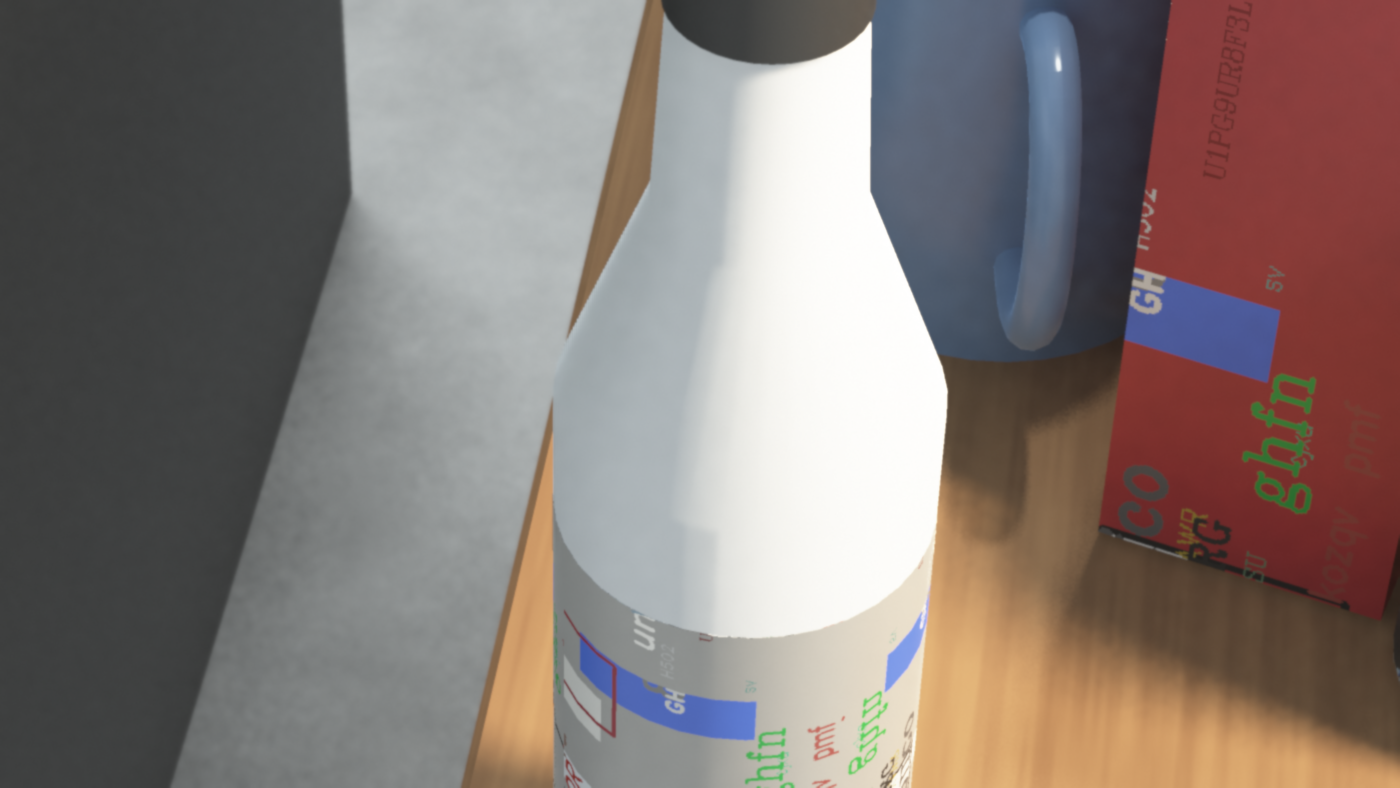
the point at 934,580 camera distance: 74.9 cm
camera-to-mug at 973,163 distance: 75.8 cm
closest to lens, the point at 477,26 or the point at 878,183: the point at 878,183
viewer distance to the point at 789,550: 56.9 cm
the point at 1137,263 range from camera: 70.8 cm
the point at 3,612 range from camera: 146.4 cm
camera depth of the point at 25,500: 147.8 cm
